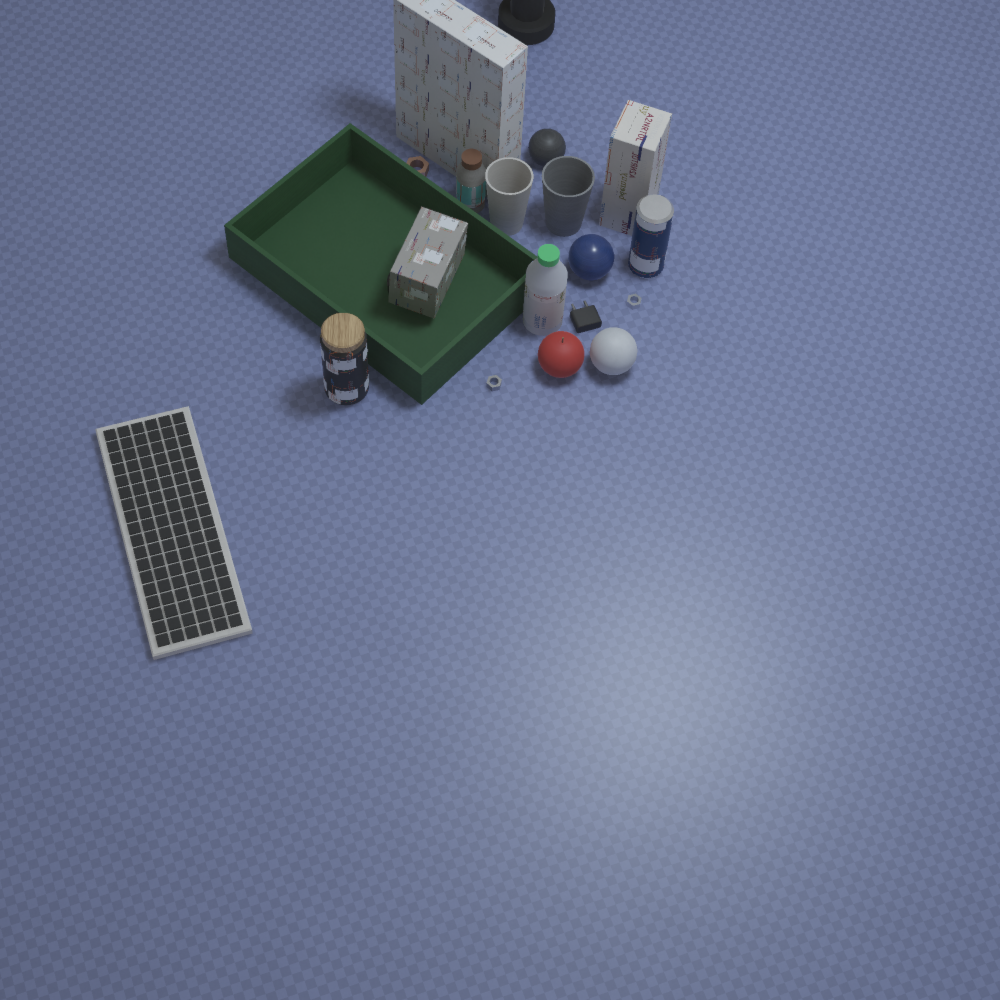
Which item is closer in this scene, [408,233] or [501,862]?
[501,862]

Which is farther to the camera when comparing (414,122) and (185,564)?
(414,122)

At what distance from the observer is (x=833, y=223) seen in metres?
2.744

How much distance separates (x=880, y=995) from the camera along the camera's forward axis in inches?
85.18

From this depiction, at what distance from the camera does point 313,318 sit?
261.2cm

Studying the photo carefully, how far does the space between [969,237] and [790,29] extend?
47.6 cm

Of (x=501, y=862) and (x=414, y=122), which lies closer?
(x=501, y=862)

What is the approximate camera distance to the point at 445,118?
2673mm

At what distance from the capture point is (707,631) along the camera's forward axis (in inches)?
94.32

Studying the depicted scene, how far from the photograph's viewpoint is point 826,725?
2.335m

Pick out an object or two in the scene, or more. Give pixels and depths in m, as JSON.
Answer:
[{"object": "can", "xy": [650, 236], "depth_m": 2.592}, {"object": "box", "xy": [457, 83], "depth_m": 2.590}]

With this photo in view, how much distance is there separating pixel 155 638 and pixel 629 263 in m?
0.881

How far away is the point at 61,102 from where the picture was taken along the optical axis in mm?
2811

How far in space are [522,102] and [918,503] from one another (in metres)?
0.790

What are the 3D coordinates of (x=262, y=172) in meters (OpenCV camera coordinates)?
(-0.357, -0.492, 2.756)

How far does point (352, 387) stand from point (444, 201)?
1.112 ft

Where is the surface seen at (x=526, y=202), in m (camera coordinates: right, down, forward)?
(0.038, -0.431, 2.657)

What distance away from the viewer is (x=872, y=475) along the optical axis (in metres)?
2.524
